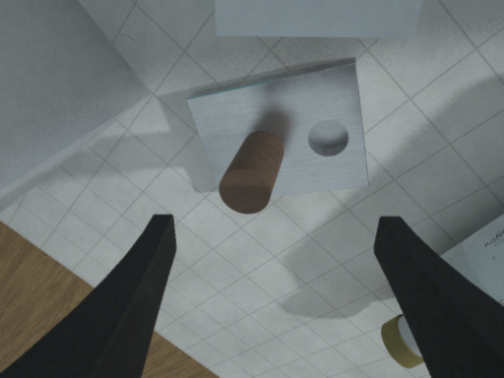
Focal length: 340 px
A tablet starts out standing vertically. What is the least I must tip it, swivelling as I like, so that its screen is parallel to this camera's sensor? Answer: ~55 deg
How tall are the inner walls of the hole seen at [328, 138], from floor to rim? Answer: ~1 centimetre
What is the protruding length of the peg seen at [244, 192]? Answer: ~4 centimetres
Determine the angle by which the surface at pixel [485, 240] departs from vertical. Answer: ~5 deg
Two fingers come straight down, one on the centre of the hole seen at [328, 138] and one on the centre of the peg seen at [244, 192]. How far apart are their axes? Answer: ~4 centimetres
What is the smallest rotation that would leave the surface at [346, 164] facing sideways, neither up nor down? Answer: ~90 deg
